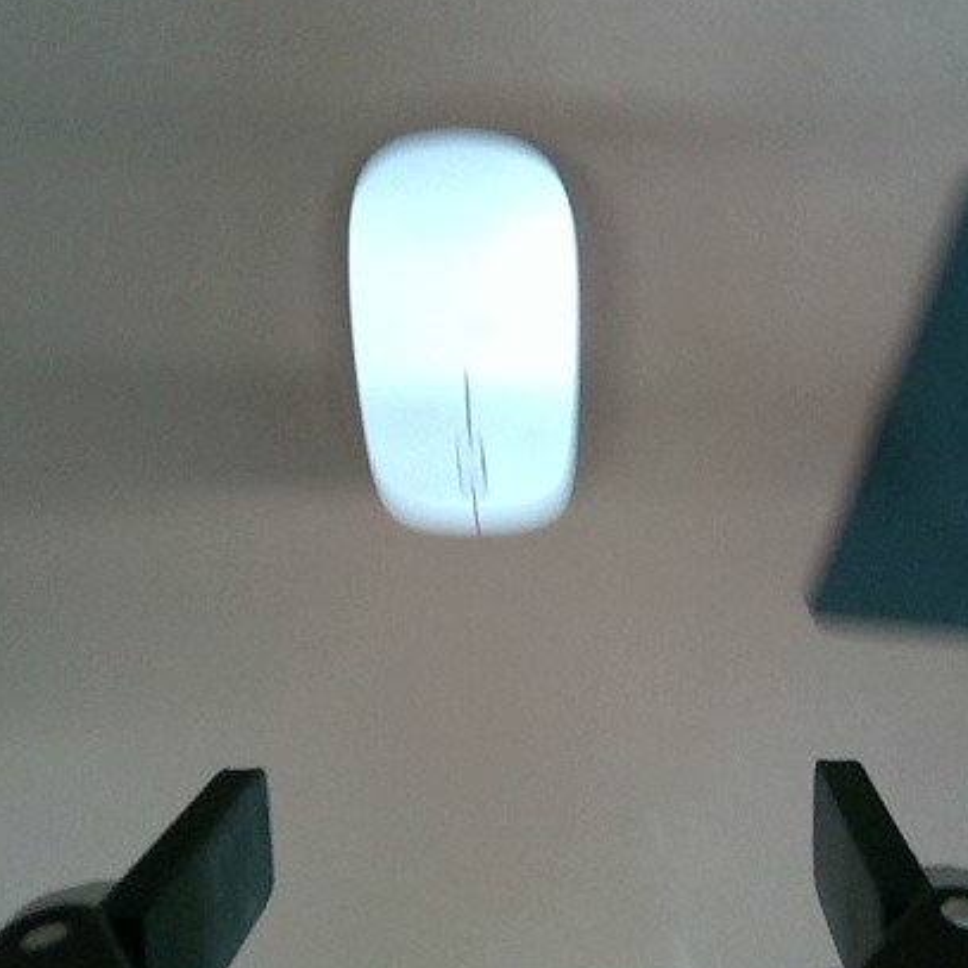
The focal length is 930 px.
<question>Along the approach axis only, how far from the fingertips to the mouse?</question>
<answer>About 3.6 in.</answer>
<question>The gripper needs to line up with the mouse; what side-to-side move does that take?</question>
<answer>Something like 1.1 in to the left.</answer>
